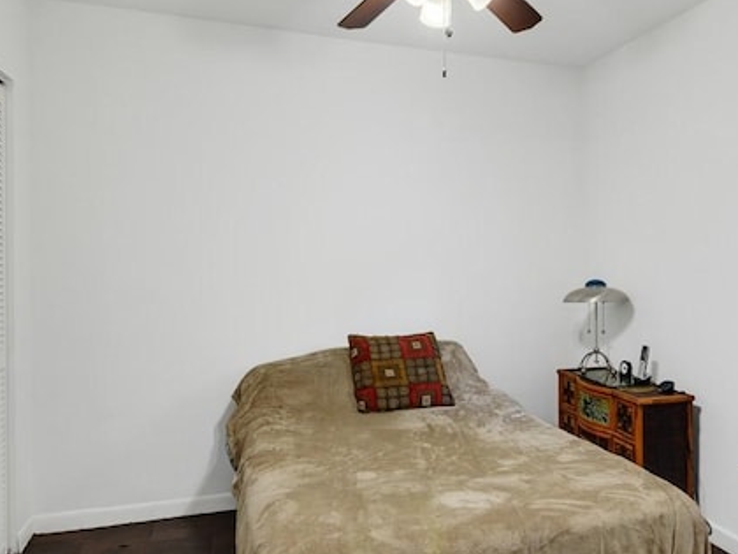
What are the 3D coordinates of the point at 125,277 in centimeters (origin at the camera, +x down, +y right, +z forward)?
(-1, -124, 347)

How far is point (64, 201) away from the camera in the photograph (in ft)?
11.1

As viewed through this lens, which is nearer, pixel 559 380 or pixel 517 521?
pixel 517 521

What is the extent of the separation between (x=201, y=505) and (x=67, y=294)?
130 centimetres

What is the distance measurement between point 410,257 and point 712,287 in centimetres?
167

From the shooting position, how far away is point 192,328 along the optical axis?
140 inches

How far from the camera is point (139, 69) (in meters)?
3.43

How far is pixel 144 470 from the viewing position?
353cm

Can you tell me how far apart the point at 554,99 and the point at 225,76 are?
2078 mm

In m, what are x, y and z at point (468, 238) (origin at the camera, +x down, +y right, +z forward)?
(-0.24, 0.62, 3.98)

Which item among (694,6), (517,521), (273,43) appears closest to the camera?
(517,521)

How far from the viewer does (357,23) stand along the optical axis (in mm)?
2482

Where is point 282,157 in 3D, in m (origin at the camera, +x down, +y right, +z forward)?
(-0.68, -0.48, 3.65)

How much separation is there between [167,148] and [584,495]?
265 cm

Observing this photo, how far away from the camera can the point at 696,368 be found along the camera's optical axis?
10.3ft

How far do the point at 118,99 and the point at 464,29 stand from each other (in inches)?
73.8

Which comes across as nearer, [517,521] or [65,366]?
[517,521]

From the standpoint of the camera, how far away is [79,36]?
3339 mm

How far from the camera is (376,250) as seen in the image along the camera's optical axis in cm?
382

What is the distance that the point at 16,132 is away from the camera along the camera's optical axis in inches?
124

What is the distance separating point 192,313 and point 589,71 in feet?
9.42

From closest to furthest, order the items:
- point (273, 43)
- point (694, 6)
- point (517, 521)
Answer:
1. point (517, 521)
2. point (694, 6)
3. point (273, 43)
